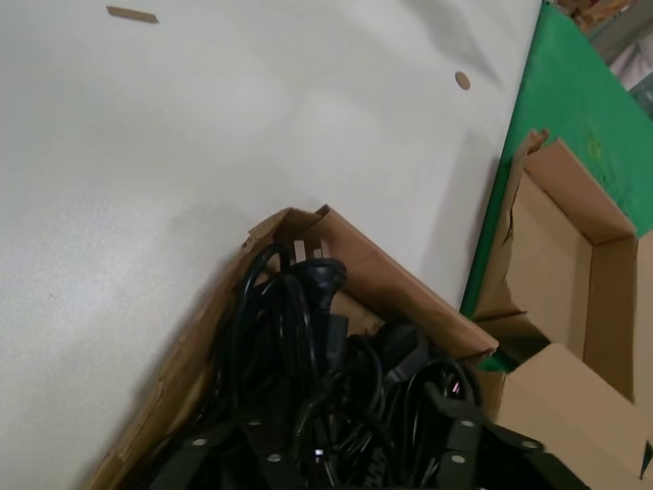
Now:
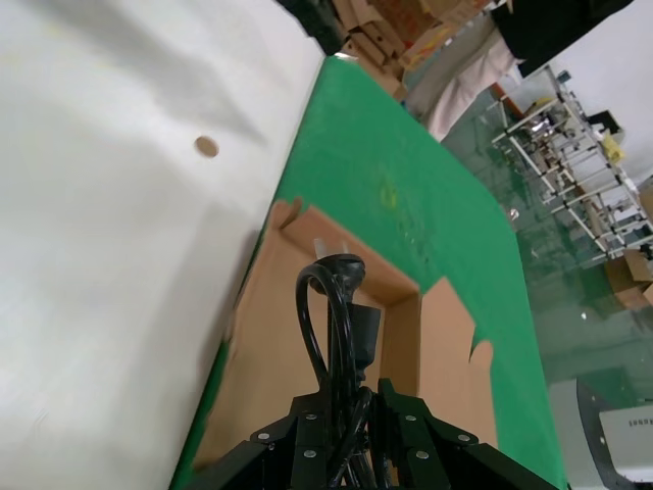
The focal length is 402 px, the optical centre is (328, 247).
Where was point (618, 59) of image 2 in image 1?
out of view
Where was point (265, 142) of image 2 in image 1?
[500, 82]
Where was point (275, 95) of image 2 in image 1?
[505, 42]
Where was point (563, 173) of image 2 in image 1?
out of view
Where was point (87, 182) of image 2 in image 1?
[396, 96]
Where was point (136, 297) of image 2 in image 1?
[429, 189]
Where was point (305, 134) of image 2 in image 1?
[530, 80]
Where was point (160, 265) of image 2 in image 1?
[441, 170]
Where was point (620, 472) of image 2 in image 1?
out of view
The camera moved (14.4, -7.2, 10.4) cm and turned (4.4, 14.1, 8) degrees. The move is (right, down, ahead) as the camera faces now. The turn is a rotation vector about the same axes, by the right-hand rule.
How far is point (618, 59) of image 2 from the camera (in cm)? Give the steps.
In image 1: out of view, so can't triangulate
Depth: about 399.8 cm
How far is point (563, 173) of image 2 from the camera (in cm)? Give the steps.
In image 1: out of view, so can't triangulate
Depth: about 440.1 cm
